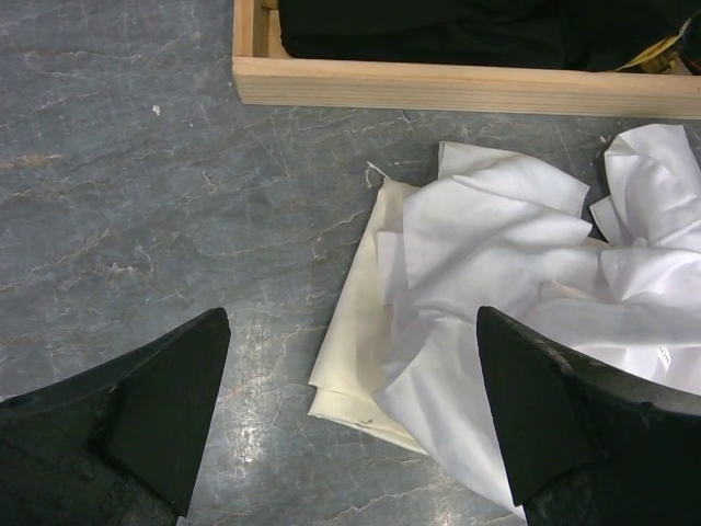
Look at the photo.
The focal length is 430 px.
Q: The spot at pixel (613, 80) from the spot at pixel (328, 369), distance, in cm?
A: 35.8 centimetres.
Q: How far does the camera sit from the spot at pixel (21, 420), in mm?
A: 61 millimetres.
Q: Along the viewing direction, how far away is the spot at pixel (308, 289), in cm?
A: 38.0 centimetres.
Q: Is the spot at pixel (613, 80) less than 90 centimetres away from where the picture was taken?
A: Yes.
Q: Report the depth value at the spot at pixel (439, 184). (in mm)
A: 349 millimetres.
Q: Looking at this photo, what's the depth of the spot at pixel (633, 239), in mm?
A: 367 millimetres.
